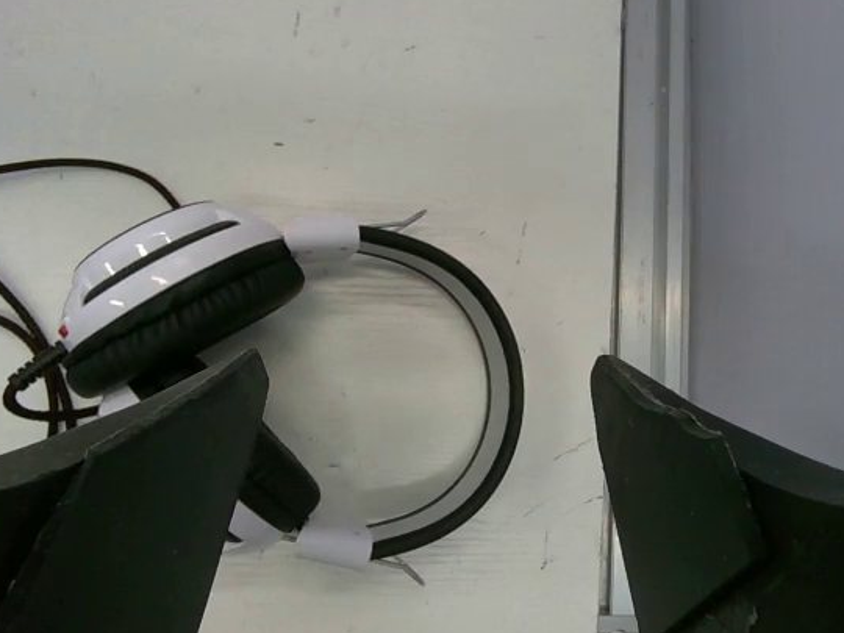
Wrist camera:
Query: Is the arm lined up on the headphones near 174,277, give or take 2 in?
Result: no
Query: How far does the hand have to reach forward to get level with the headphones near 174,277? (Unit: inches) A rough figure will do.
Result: about 3 in
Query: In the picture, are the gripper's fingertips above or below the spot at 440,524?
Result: above
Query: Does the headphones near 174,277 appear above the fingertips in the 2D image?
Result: yes
